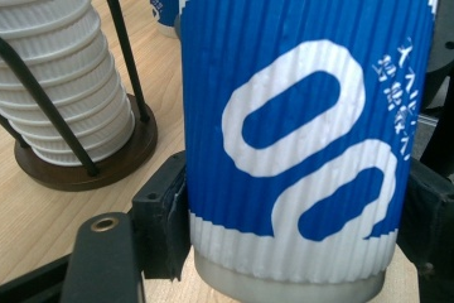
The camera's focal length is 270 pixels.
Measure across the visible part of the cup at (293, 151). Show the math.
Actual size ~ 5.2 cm
Opposite edges: (187, 151), (409, 151)
Apparent size = 409 - 187 = 222 px
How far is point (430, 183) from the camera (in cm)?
7.2
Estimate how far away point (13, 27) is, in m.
0.131
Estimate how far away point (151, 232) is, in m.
0.067
